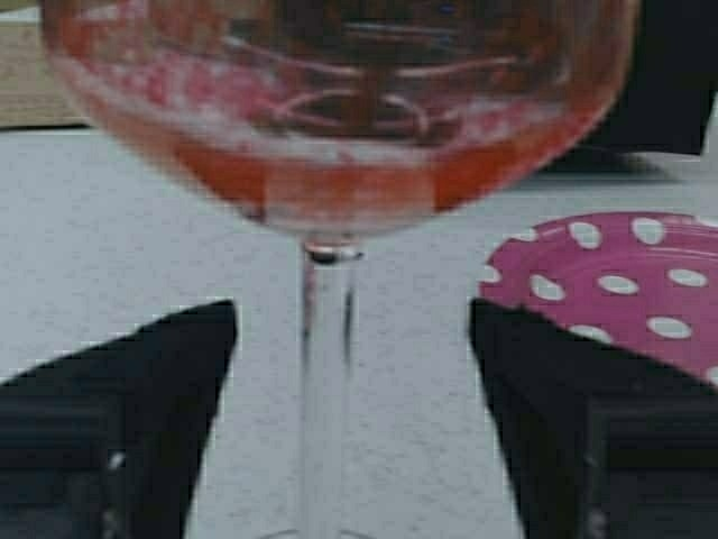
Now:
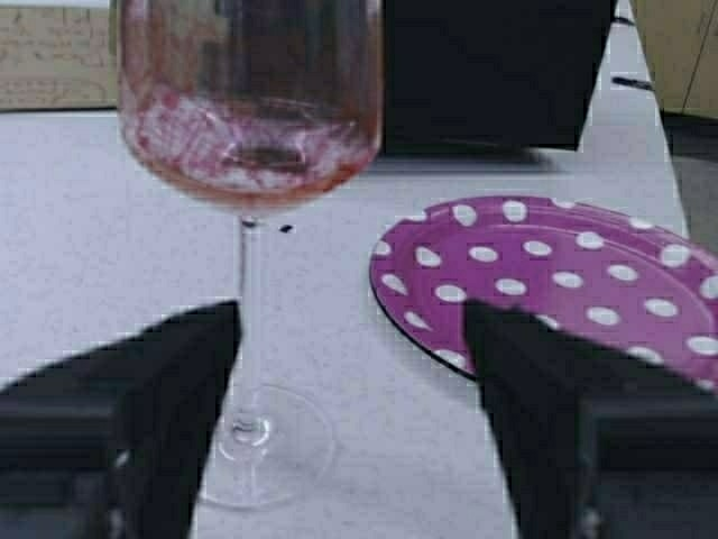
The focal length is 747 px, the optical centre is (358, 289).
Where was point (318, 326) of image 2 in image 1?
[415, 388]
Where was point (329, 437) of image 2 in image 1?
out of view
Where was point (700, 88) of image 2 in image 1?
out of view
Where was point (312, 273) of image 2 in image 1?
[396, 313]
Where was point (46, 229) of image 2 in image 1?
[40, 263]
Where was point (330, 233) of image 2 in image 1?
[411, 260]
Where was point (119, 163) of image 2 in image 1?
[137, 182]
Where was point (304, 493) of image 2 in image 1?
out of view
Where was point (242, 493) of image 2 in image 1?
out of view
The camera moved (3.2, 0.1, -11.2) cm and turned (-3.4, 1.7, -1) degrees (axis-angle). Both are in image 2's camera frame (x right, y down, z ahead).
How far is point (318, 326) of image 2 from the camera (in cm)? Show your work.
In image 1: (415, 388)
Lens distortion: small
With the camera's turn undone = (415, 388) rotated by (3.4, -1.7, 1) degrees = (391, 344)
Shift in x = 391 - 318 = 73 px
Pixels from centre = 391 - 358 = 33 px
Depth = (focal length * move right - pixels from centre * move ahead) / shift = (747 * 3.2 - 33 * (-11.2)) / 73 = (2390.4 - (-369.6)) / 73 = 2760 / 73 = 37.8 cm
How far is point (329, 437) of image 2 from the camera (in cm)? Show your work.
In image 1: out of view, so can't triangulate
Depth by eye: about 30.7 cm
